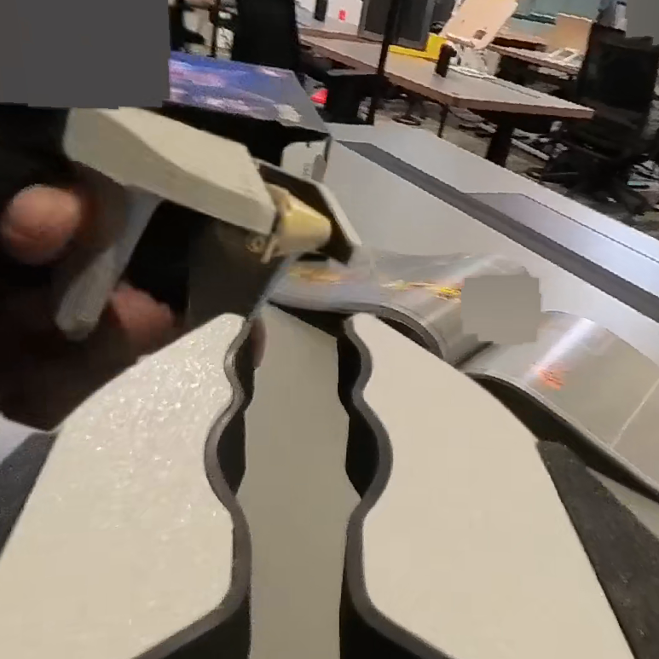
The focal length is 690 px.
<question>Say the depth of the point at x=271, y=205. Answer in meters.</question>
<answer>0.142 meters</answer>
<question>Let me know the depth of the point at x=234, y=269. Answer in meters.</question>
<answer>0.202 meters</answer>
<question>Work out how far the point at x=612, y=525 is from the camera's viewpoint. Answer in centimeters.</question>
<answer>8.4 centimeters</answer>
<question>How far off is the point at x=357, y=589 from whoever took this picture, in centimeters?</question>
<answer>7.3 centimeters</answer>
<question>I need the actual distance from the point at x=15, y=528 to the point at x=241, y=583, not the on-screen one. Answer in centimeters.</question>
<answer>2.8 centimeters</answer>
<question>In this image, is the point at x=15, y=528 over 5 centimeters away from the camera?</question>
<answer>Yes</answer>
